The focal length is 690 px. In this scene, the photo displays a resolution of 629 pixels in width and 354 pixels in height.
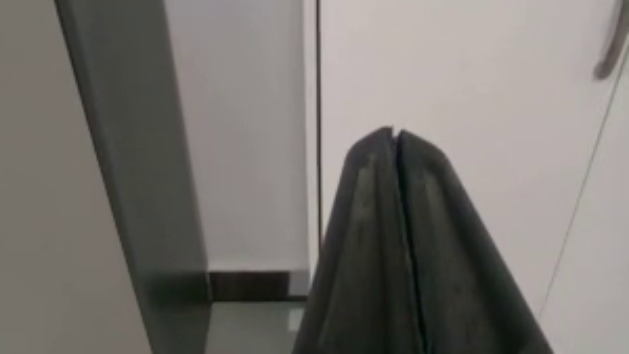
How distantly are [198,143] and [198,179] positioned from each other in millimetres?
65

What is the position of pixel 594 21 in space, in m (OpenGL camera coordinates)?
(0.208, 0.115, -0.513)

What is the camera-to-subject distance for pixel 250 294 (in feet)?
3.639

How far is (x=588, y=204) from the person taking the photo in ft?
2.099

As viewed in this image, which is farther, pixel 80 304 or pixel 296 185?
pixel 296 185

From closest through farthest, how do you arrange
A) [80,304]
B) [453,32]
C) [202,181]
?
[453,32] < [80,304] < [202,181]

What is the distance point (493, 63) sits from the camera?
1.756 feet

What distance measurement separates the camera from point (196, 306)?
974 millimetres

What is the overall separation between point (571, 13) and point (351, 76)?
6.67 inches

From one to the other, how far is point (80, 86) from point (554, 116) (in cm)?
38.0

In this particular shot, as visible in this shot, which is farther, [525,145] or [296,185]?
[296,185]

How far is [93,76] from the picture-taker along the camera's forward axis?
1.801 feet

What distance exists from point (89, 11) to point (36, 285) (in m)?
0.307

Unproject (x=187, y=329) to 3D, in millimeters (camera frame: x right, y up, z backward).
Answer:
(-168, -202, -921)

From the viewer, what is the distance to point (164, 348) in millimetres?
791

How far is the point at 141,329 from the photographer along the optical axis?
75.0 centimetres

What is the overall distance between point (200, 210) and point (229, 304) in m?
0.180

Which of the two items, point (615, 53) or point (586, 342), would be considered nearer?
point (615, 53)

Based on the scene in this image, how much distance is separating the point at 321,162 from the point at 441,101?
0.112 meters

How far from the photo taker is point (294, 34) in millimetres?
826

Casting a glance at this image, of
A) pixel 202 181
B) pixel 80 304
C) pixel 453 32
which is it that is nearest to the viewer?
pixel 453 32

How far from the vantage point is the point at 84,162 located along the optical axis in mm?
592

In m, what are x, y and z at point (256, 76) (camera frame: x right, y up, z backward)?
(-0.072, 0.123, -0.861)
